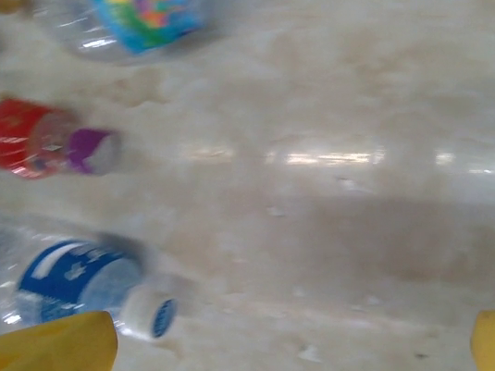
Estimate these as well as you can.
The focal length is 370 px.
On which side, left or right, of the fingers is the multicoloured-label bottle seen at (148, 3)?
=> left
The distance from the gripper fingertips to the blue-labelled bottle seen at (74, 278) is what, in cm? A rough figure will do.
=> 19
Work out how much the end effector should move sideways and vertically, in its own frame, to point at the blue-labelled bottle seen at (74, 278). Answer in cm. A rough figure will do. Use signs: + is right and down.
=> [-13, 7]
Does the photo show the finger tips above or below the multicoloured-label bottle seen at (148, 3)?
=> below
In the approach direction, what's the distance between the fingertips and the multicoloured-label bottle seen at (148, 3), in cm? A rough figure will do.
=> 15
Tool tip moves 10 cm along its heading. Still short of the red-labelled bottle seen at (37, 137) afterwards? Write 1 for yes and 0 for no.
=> 1
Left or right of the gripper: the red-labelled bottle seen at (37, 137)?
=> left
